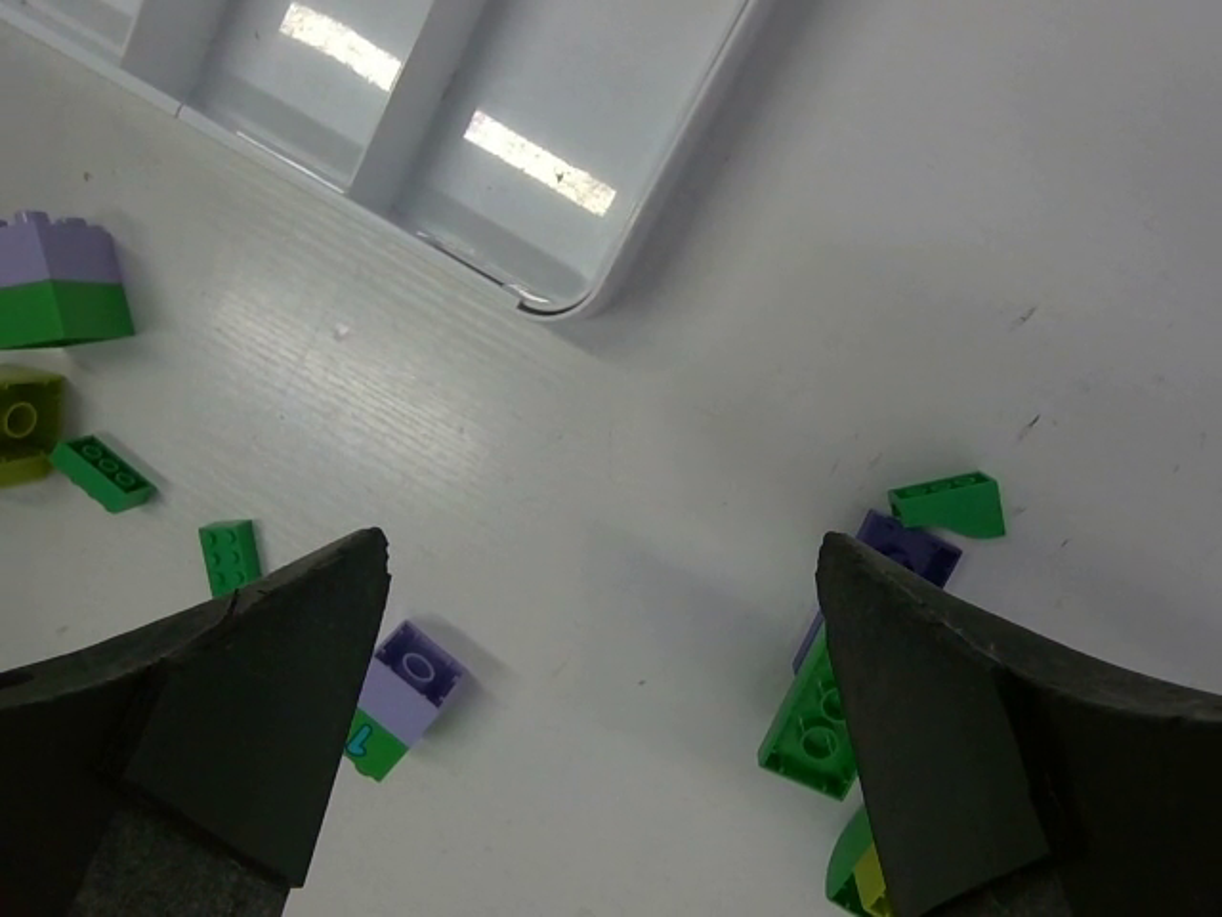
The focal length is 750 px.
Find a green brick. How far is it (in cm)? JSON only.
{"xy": [86, 459], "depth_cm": 27.7}
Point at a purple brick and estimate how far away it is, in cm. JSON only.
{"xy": [41, 249], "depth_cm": 24.4}
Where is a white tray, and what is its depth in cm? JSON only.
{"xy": [516, 132], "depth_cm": 24.6}
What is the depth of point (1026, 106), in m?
0.233
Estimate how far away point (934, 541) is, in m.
0.249
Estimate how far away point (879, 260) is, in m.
0.246
